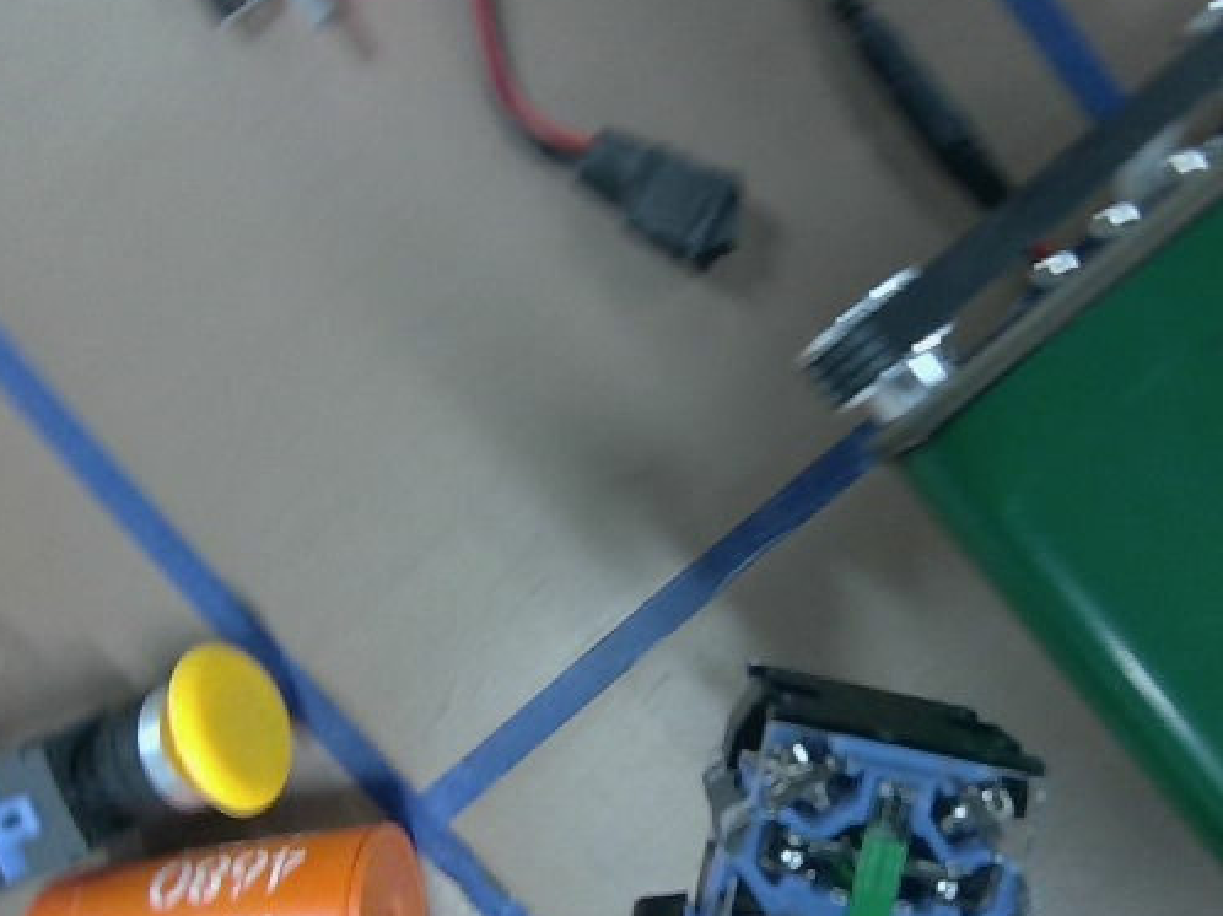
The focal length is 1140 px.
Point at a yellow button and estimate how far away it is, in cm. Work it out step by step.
Position in the image: (227, 718)
Endpoints: (227, 647), (227, 811)
Size in the image = 811 - 647 = 164 px
Real size ~ 3.7 cm
Distance = focal length * real size / size in the image = 1140 * 3.7 / 164 = 25.7 cm
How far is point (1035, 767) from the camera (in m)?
0.13
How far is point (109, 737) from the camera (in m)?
0.26
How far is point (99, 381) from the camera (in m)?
0.28
